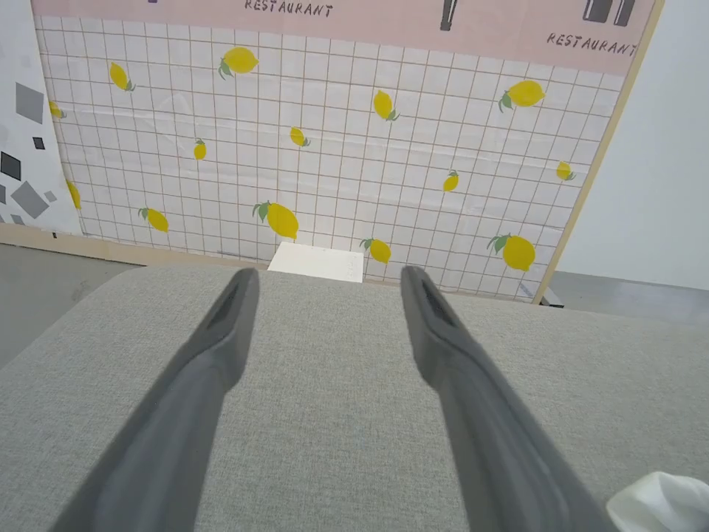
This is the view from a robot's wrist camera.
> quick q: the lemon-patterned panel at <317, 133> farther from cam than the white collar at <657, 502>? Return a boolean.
true
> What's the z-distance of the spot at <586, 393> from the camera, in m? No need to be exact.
The spot at <586, 393> sits about 0.31 meters away.
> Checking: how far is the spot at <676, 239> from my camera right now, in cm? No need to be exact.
The spot at <676, 239> sits about 111 centimeters away.
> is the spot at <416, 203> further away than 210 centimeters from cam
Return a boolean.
false
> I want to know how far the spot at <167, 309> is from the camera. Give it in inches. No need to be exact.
Around 14 inches.
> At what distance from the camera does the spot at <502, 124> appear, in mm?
Looks like 786 millimeters.
